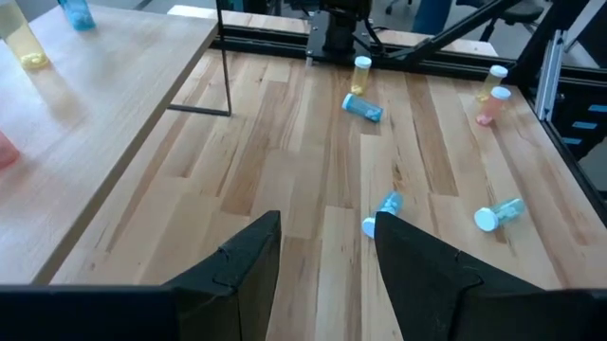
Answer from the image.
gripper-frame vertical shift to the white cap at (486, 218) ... Down 12.0 cm.
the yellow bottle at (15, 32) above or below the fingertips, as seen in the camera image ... Above.
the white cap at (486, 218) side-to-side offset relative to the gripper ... Right 20.5 cm.
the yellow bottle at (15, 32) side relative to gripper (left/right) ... Left.
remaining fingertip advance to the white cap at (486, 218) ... 22.9 cm.
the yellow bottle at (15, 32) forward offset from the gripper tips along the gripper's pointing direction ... 19.5 cm.
